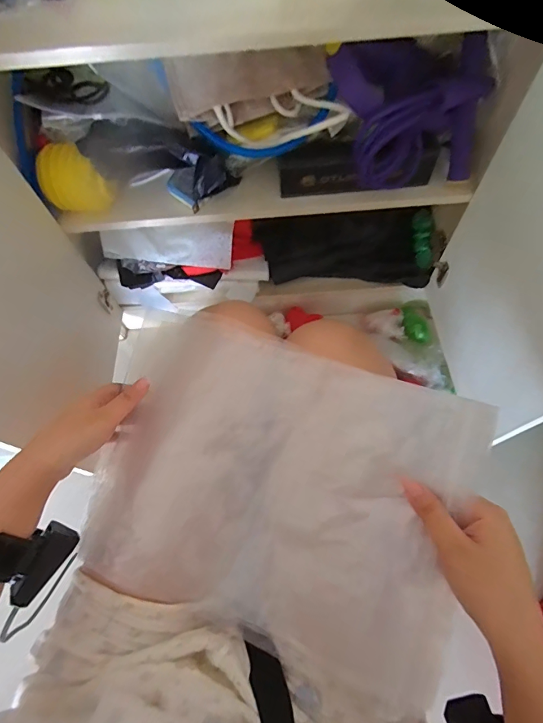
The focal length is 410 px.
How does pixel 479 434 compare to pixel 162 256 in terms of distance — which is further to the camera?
pixel 162 256

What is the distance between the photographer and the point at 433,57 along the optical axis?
1.988ft

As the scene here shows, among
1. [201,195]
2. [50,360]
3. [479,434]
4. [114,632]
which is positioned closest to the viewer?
[479,434]

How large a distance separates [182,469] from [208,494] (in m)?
0.03

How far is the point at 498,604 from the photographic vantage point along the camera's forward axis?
10.63 inches

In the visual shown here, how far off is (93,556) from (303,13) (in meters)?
0.62

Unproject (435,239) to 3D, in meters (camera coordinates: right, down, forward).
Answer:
(0.344, -0.255, 0.861)

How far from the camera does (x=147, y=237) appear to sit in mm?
764

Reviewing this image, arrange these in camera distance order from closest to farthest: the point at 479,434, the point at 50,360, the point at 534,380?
the point at 479,434, the point at 534,380, the point at 50,360

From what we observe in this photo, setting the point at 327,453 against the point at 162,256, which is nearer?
the point at 327,453

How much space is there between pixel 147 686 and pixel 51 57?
0.62 meters

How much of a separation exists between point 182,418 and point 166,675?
209mm

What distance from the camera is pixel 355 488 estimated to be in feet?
1.18

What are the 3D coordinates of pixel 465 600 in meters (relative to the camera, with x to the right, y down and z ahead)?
(0.135, 0.167, 0.285)

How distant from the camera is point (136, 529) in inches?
14.93

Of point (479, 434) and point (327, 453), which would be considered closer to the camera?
point (479, 434)

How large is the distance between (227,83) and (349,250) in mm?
413

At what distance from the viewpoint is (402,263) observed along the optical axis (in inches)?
34.94

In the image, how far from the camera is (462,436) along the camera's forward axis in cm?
33.1

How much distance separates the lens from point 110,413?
404 mm

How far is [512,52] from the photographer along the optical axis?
1.878 ft

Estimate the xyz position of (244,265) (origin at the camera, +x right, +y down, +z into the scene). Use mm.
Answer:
(-56, -199, 855)

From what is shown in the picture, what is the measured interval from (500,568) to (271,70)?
620mm
